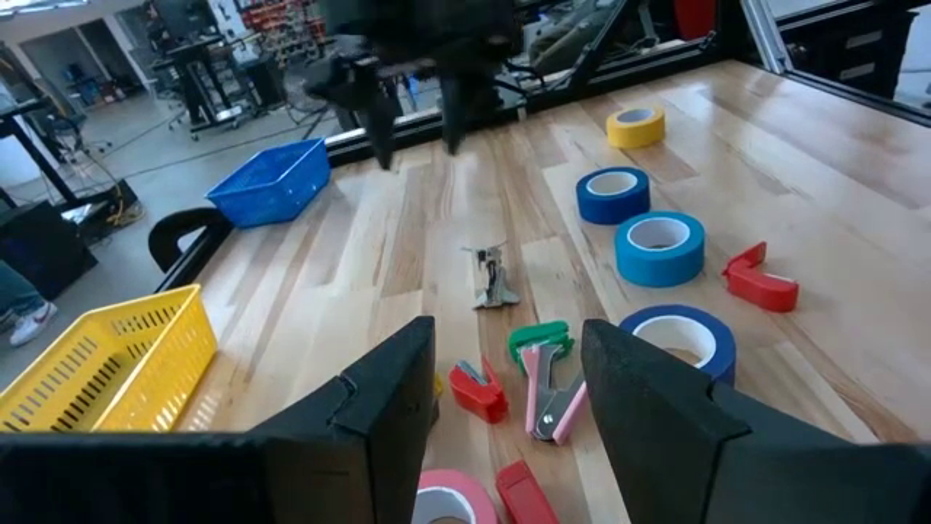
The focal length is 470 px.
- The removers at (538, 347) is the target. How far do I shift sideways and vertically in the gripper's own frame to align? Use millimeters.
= right by 32; down by 88
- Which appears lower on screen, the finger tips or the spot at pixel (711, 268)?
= the finger tips
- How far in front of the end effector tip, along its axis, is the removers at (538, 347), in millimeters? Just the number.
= 155
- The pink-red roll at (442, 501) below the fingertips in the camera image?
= yes
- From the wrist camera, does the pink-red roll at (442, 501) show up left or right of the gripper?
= left
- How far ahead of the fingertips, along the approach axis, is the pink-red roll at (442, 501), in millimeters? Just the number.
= 70
